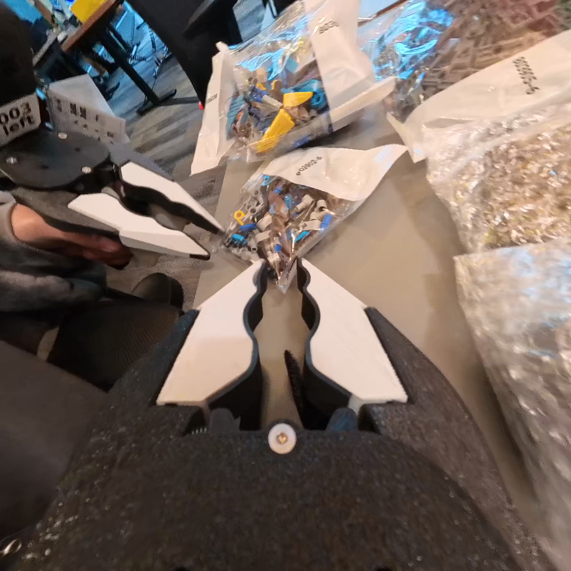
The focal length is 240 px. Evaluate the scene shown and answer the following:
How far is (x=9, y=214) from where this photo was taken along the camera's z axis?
210 millimetres

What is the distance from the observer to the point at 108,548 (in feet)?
0.12

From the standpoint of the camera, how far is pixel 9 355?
0.19 meters

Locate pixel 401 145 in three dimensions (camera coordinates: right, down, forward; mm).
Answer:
(79, -95, 163)

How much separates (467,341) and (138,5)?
970 mm

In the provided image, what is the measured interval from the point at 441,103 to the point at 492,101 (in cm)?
2.8

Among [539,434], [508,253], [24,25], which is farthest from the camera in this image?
[24,25]

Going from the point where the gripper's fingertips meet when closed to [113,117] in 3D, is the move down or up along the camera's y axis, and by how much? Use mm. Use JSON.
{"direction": "up", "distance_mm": 1187}

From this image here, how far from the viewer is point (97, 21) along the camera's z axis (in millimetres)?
1994

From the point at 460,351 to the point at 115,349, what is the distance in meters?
0.28

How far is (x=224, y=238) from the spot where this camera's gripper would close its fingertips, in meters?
0.09

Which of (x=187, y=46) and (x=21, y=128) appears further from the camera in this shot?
(x=187, y=46)

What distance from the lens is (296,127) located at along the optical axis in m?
0.20

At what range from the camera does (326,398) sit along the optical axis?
0.07 m

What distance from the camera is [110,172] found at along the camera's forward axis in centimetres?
20.2

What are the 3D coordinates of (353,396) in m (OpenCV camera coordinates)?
(0.018, 0.030, 0.064)

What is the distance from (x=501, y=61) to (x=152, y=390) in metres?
0.25

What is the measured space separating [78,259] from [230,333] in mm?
277

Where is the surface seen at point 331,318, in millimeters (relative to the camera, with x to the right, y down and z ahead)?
(17, 12, 90)

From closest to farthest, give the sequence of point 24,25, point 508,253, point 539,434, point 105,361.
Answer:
point 539,434, point 508,253, point 24,25, point 105,361

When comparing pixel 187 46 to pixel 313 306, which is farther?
pixel 187 46

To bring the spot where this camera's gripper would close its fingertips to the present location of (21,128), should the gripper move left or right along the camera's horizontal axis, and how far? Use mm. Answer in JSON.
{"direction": "left", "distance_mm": 195}

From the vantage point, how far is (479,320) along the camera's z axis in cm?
10.1

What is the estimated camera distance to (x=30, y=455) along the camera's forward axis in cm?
16.4

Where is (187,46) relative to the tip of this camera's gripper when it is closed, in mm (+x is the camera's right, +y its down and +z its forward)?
(-266, -637, 501)

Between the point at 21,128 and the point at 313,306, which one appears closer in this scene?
the point at 313,306

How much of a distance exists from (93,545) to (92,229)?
0.19m
